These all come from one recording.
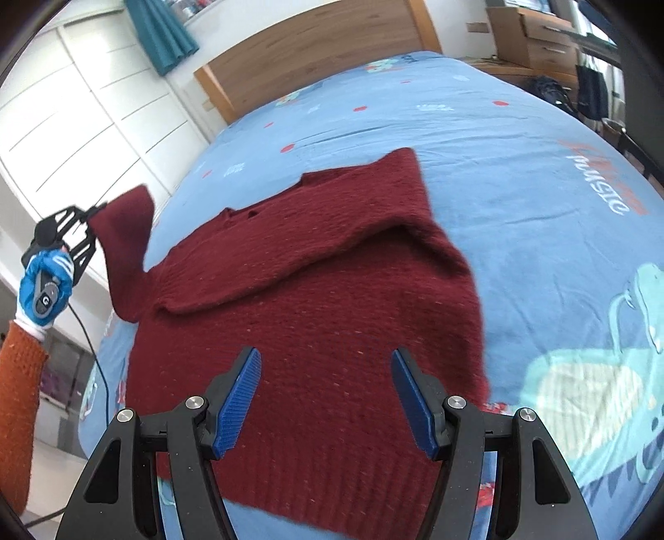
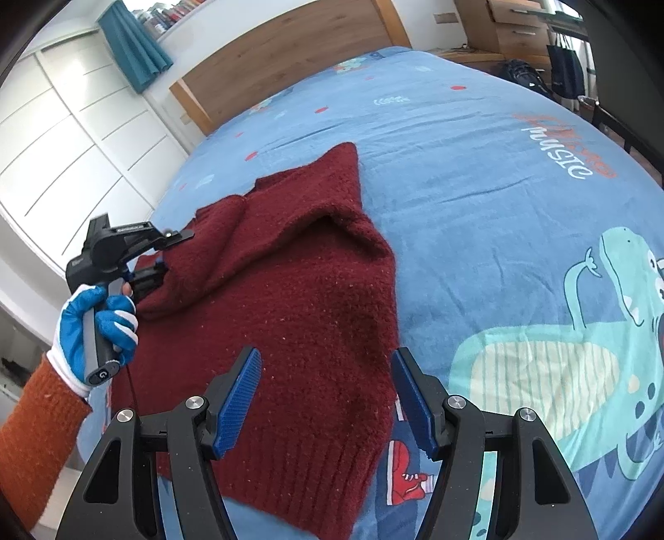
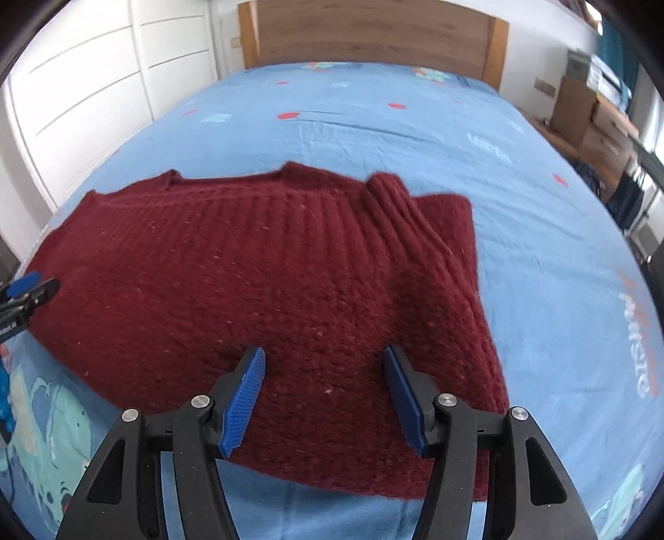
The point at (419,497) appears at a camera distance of 8.6 centimetres.
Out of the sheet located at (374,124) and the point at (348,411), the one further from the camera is the sheet located at (374,124).
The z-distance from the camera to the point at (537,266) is 19.8 centimetres.
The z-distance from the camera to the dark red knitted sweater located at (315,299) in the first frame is 26.3 centimetres.
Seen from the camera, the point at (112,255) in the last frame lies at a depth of 16.9 centimetres.
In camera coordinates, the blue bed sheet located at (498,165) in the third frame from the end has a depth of 29.3 centimetres.
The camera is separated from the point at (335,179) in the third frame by 22.0 centimetres.
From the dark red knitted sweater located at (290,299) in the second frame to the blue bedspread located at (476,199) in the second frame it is 22.4 centimetres.
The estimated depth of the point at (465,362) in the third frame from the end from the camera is 16.4 centimetres.
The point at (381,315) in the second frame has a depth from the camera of 18.4 centimetres.
